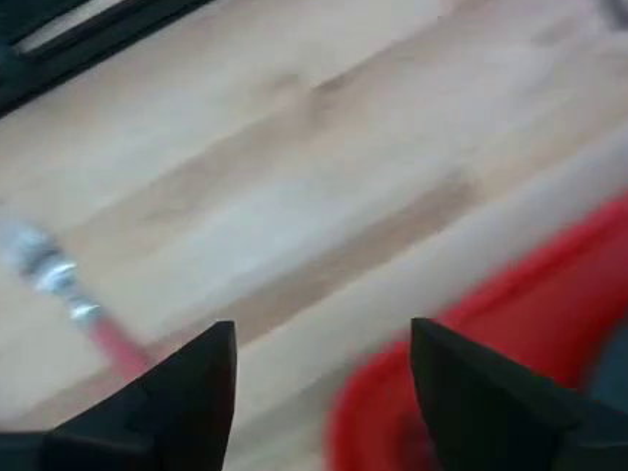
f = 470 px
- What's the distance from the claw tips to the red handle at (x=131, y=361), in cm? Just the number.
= 23.9
